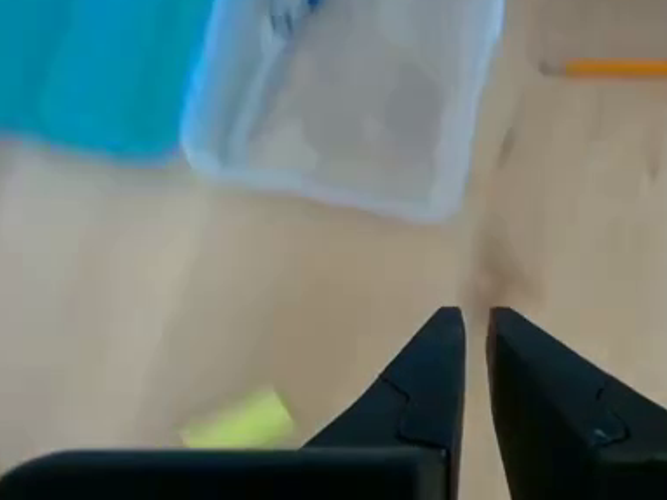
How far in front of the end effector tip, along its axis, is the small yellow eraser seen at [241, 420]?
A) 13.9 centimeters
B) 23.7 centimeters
A) 13.9 centimeters
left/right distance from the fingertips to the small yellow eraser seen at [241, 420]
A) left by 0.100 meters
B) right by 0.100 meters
A) left by 0.100 meters
